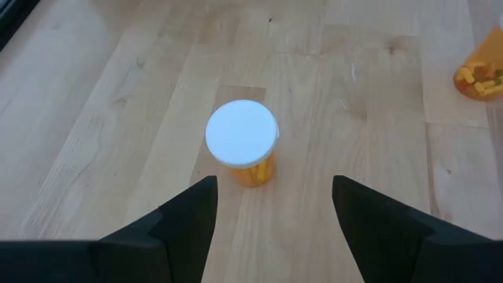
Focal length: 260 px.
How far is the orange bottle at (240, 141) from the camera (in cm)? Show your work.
Real size ≈ 4.3 cm
Edges: (205, 138), (274, 145)
Apparent size = √((274 − 205)² + (145 − 138)²) = 69 px
Distance = focal length × real size ÷ apparent size = 260 × 4.3 ÷ 69 = 16.2 cm
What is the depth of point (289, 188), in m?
0.20
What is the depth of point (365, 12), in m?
0.27
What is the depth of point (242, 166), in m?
0.15
